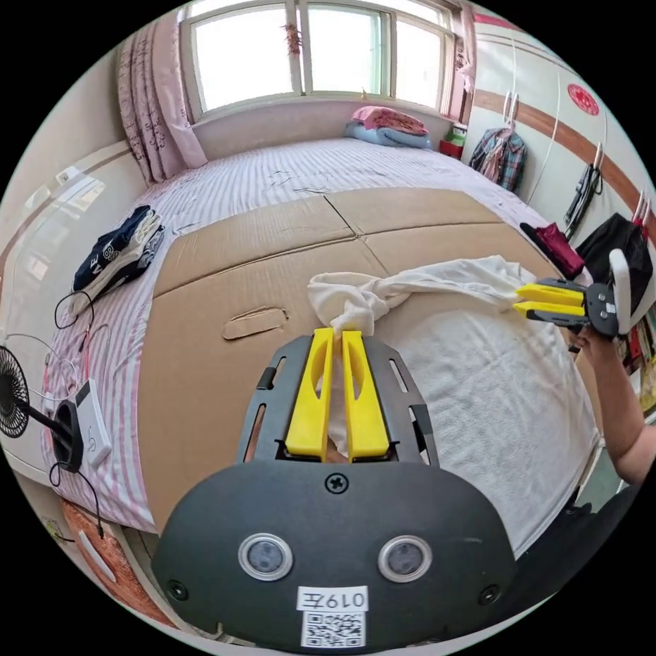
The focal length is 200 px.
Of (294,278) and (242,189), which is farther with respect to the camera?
(242,189)

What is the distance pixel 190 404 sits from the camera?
238 mm

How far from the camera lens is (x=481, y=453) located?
18.5 cm

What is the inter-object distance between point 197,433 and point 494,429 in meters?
0.422

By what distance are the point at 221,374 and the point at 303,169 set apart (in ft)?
3.281

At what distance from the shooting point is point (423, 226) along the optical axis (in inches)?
18.09

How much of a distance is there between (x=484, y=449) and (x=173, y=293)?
0.632m

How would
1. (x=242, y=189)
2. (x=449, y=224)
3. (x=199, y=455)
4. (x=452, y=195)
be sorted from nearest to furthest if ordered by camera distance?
(x=199, y=455), (x=449, y=224), (x=452, y=195), (x=242, y=189)

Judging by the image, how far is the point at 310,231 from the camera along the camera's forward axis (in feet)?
1.429

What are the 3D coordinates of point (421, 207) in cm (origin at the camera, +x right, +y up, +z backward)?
(29.4, 38.2, -51.7)

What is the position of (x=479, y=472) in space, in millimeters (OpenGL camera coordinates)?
(203, -193, -171)

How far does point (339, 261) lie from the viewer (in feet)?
1.229

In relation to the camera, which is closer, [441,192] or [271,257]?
[271,257]

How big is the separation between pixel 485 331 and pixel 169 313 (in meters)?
0.605

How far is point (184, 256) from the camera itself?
0.424 meters

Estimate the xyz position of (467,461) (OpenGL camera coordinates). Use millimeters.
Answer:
(182, -174, -183)

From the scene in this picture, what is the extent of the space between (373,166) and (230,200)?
731mm

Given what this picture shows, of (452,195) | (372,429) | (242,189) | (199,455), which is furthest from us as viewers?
(242,189)

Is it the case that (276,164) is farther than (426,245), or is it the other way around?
(276,164)

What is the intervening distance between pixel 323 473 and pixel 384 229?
50.4 centimetres

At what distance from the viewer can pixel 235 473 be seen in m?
0.046

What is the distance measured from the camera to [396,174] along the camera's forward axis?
2.454ft

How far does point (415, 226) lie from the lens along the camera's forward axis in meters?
0.454
